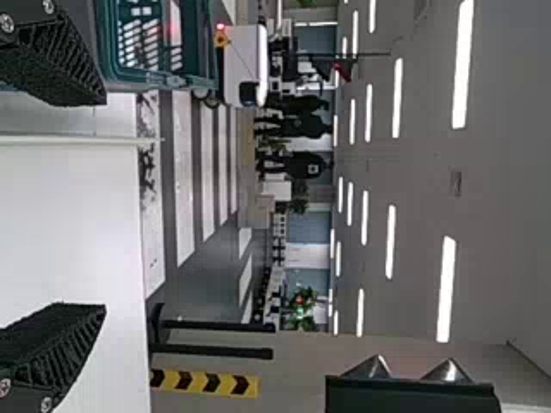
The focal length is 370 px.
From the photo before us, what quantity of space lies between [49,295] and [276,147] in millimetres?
9652

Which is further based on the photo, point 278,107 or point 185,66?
point 278,107

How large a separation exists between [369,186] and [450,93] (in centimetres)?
431.4

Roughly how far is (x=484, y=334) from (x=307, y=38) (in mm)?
10218

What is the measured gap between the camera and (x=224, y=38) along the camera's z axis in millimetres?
3506

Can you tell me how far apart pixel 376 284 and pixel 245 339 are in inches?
200.65

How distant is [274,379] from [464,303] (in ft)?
7.534

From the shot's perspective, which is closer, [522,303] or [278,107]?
[522,303]

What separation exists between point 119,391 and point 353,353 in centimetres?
252.9

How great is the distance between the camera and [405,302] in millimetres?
5714

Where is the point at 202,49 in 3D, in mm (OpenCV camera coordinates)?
(-94, -201, 466)

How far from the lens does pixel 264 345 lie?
2893 mm

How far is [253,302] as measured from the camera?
372.77 inches

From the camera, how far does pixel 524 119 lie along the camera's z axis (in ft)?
9.664

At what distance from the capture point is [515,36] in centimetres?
306.7

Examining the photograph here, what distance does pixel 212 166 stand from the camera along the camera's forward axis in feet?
14.957

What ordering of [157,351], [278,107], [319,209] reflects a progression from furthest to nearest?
[319,209], [278,107], [157,351]

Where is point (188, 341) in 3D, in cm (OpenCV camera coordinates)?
(-69.7, 108.1, 292.8)

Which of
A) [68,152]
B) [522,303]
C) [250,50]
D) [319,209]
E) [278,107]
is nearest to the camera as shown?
[68,152]

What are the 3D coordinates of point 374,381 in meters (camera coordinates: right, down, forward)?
(0.433, 0.774, 1.691)

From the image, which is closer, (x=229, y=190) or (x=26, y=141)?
(x=26, y=141)

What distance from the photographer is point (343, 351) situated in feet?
9.353

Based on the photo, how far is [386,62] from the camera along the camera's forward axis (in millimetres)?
7013
